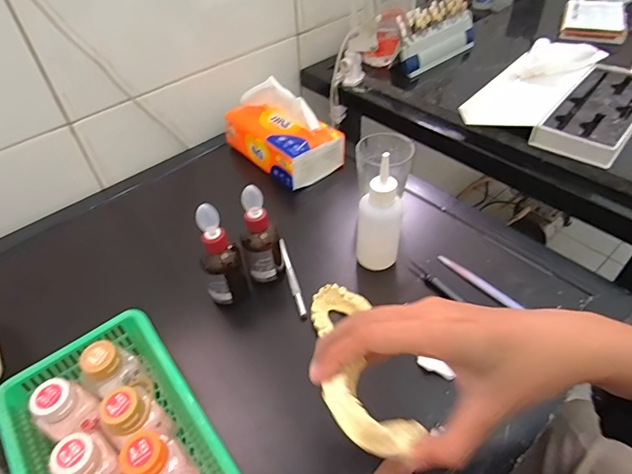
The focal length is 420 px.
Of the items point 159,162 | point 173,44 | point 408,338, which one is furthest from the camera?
point 173,44

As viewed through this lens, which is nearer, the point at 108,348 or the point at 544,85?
the point at 108,348

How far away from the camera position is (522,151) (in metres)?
0.548

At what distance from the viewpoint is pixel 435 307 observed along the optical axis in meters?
0.255

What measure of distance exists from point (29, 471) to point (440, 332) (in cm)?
31.8

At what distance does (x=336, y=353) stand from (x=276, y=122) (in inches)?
17.34

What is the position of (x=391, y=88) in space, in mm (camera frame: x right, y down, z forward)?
(119, -235, 660)

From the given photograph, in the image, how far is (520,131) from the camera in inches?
21.07

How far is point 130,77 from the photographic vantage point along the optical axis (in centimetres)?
74.6

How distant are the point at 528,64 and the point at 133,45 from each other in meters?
0.645

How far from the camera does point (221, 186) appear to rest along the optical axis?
0.682 m

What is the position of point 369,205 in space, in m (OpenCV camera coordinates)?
(0.054, -0.032, 0.433)

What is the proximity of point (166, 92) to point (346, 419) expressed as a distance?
538mm

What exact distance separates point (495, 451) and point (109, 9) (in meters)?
0.817

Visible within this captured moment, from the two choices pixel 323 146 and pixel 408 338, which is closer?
pixel 408 338

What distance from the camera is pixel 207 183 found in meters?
0.684

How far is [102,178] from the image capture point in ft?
2.023

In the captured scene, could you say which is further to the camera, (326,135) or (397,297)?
(326,135)

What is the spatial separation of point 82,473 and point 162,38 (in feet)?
2.271

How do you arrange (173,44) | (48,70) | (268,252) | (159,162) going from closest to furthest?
(268,252) → (48,70) → (159,162) → (173,44)

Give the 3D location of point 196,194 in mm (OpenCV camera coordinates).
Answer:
(-199, -71, 683)

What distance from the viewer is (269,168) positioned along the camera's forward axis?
24.43 inches

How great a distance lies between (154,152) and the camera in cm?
64.1
